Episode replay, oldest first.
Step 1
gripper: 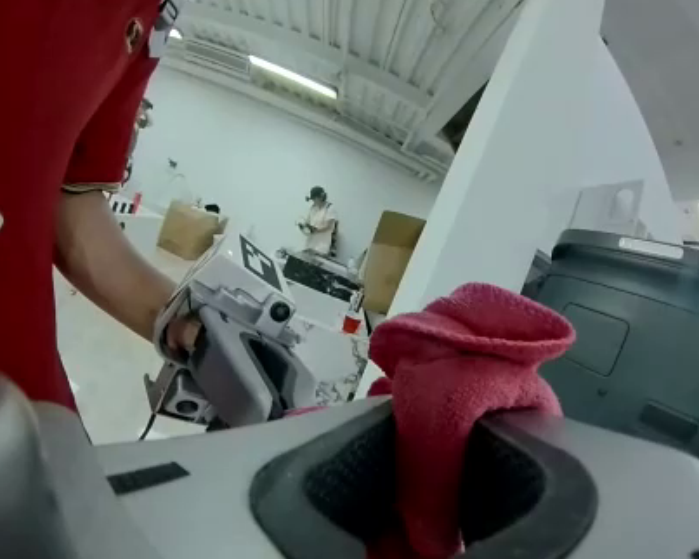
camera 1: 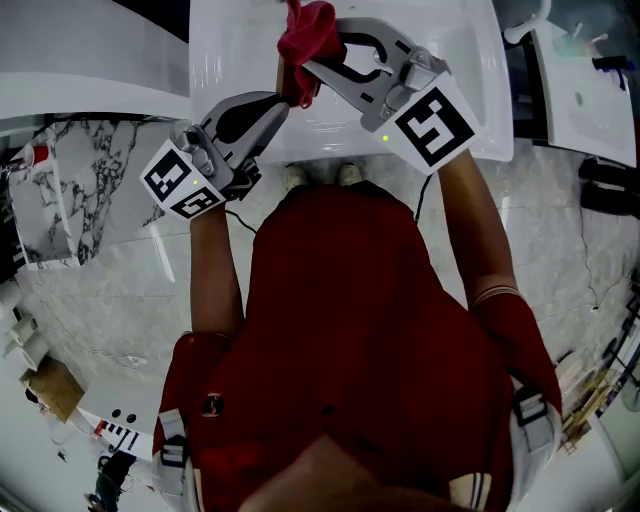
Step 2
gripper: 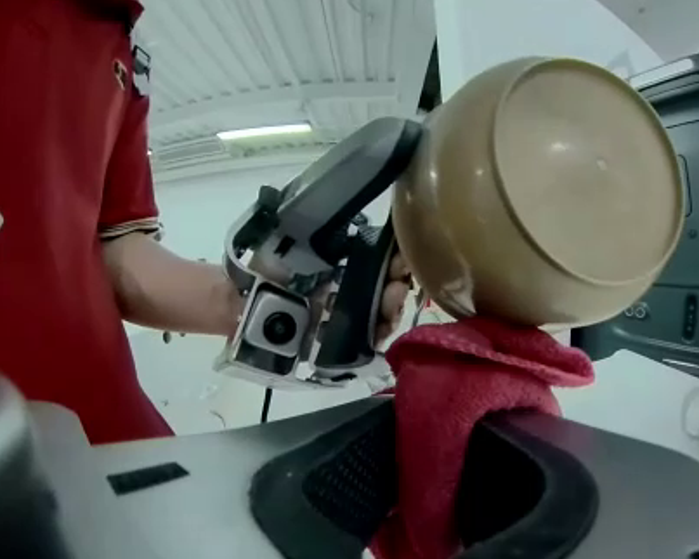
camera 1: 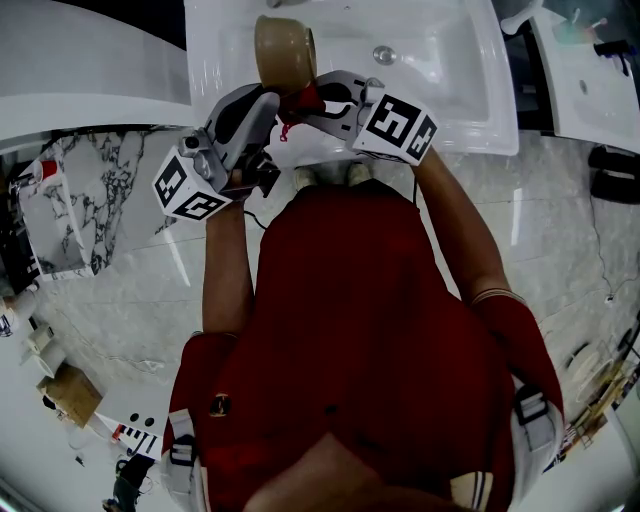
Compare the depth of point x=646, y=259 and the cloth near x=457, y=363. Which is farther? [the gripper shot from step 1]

Point x=646, y=259.

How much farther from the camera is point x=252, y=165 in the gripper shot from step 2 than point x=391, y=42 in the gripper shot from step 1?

185.7 centimeters.

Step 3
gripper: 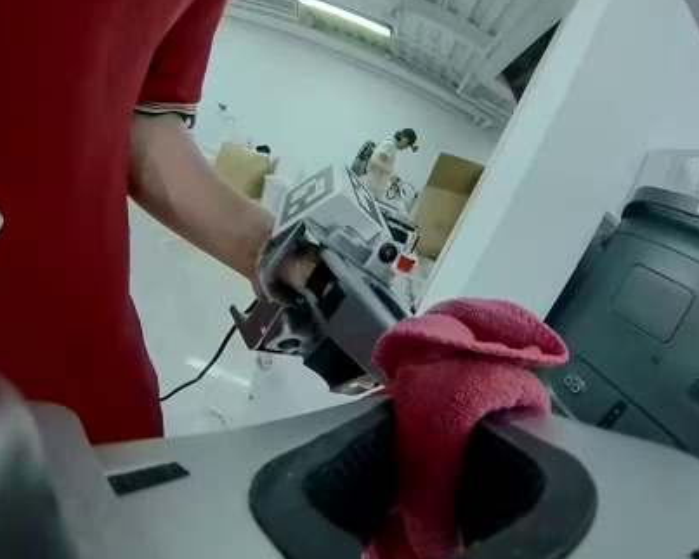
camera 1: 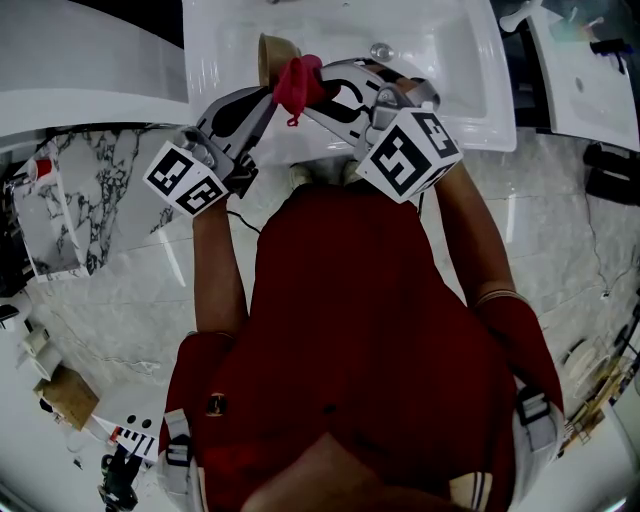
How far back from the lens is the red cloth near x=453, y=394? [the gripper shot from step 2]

6.3 centimeters.

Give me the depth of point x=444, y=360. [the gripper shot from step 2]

6.8 centimeters.

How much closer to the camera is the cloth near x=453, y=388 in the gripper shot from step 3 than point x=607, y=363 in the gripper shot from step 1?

26.3 centimeters.

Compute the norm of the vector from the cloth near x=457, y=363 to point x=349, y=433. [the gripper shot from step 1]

4.0 centimeters.

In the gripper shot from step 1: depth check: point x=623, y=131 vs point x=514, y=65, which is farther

Point x=623, y=131.

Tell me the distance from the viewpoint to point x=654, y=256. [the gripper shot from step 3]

30.4 centimeters.

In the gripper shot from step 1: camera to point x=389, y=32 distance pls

161.9 centimeters.

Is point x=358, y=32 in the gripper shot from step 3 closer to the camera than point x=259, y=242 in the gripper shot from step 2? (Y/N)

N.

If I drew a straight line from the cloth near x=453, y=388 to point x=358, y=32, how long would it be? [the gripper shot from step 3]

394.8 centimeters.

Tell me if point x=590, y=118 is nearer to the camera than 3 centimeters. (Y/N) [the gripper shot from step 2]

N.

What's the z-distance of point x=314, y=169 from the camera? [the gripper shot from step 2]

12.1 centimeters.

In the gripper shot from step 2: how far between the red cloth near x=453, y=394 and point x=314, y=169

11.0 centimeters.

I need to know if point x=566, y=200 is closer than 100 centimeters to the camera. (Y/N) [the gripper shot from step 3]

Y.

